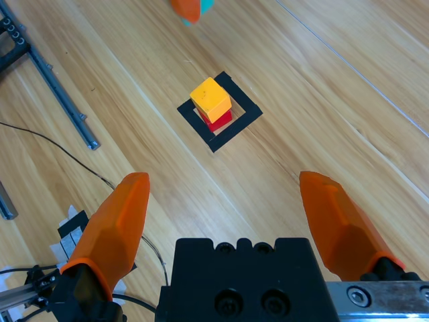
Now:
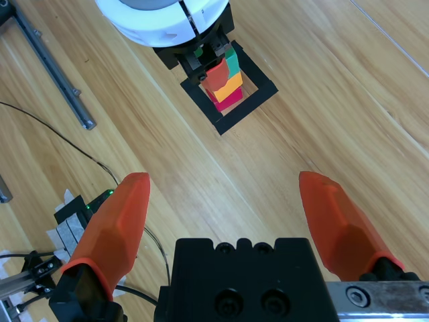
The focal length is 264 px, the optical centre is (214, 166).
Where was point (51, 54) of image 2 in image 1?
[60, 83]
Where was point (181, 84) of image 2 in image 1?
[177, 108]
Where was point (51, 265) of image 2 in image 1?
[53, 278]
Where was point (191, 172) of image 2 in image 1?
[187, 186]
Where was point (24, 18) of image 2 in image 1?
[38, 54]
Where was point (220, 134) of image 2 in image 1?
[213, 151]
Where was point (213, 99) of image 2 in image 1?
[206, 121]
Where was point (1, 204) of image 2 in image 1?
[7, 221]
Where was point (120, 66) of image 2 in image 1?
[123, 93]
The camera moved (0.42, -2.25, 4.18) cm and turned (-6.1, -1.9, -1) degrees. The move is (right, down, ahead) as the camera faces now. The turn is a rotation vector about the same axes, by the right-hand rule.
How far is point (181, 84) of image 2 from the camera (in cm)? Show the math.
In image 1: (177, 108)
Lens distortion: small
Without the rotation = (177, 108) rotated by (6.1, 1.9, 1) degrees = (186, 77)
Shift in y = 77 - 84 = -7 px, too small to triangulate
Estimated depth ≈ 39.4 cm
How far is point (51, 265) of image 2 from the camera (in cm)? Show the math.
In image 1: (53, 278)
Lens distortion: small
Without the rotation = (53, 278) rotated by (6.1, 1.9, 1) degrees = (69, 242)
Shift in y = 242 - 265 = -23 px
Pixels from centre = 242 - 166 = 76 px
Depth = (focal length * move down - pixels from centre * move ahead) / shift = (264 * (-2.25) - 76 * 4.18) / (-23) = (-594 - 317.68) / (-23) = -911.68 / (-23) = 39.6 cm
